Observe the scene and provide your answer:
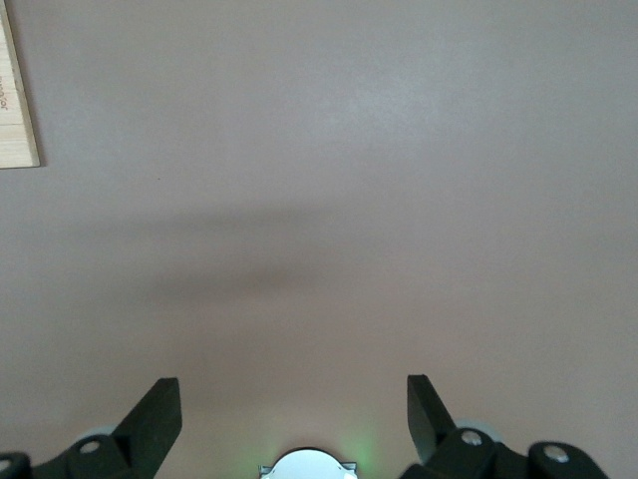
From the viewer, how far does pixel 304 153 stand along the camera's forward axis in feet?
1.97

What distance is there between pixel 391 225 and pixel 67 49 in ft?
1.82

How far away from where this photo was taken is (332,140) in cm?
59.5

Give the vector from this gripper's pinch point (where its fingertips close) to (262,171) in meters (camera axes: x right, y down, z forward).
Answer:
(-0.081, -0.169, 0.442)

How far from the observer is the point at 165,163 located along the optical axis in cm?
60.3

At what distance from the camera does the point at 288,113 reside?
23.07 inches

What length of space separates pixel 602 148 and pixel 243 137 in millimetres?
559

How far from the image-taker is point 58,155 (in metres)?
0.60

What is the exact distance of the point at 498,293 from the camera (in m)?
0.65

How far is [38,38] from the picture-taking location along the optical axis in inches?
22.10

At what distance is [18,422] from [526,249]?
961 millimetres

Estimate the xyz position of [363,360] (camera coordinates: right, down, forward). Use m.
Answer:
(0.074, 0.211, 0.682)

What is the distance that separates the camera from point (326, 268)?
643mm

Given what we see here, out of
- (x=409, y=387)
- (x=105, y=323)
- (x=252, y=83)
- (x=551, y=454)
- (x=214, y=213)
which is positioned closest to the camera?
(x=551, y=454)

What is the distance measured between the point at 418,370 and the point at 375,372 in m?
0.08

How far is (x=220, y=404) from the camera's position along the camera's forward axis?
70.2cm

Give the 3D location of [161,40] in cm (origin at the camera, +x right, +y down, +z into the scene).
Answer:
(-23.4, -29.5, 56.2)

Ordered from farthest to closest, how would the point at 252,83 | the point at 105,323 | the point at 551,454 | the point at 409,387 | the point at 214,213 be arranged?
the point at 105,323 > the point at 214,213 > the point at 252,83 > the point at 409,387 > the point at 551,454

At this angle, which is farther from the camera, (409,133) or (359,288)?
(359,288)

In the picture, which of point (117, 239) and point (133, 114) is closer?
point (133, 114)

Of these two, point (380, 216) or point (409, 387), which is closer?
point (409, 387)

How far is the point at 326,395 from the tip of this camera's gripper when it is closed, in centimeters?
57.8

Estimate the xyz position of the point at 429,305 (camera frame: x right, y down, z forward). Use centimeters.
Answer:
(18.4, 11.0, 65.8)

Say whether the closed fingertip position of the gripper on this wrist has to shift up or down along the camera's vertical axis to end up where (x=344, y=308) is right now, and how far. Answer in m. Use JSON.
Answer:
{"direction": "down", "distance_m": 0.056}

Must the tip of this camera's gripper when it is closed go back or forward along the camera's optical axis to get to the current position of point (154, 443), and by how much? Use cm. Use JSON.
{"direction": "back", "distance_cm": 3.8}

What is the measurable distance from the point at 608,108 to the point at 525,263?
266 mm

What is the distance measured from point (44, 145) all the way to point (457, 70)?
0.64m
